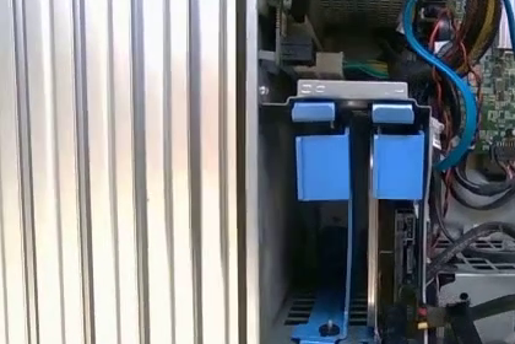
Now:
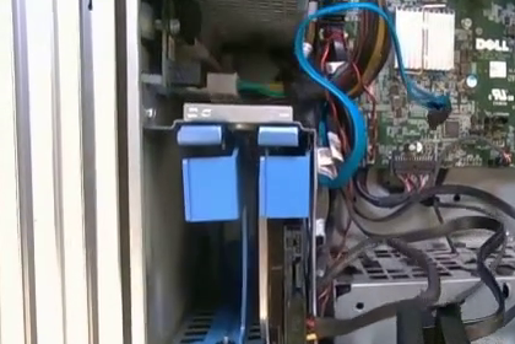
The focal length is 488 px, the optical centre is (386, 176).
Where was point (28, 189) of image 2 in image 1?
[142, 170]
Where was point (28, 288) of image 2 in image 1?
[141, 263]
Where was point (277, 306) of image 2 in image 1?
[387, 292]
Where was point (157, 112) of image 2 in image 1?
[269, 90]
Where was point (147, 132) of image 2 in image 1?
[262, 109]
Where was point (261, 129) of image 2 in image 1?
[375, 106]
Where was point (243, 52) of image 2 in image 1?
[343, 34]
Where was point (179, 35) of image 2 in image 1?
[290, 11]
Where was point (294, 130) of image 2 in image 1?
[409, 107]
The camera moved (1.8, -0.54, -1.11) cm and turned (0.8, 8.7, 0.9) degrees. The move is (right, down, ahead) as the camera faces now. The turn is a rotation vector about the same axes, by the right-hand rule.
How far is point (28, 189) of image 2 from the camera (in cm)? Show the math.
Same point in image 1: (142, 170)
Lens distortion: too large to triangulate
Depth by eye ≈ 32.0 cm
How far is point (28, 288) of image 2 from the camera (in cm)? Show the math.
Same point in image 1: (141, 263)
Lens distortion: too large to triangulate
Depth by eye ≈ 32.3 cm
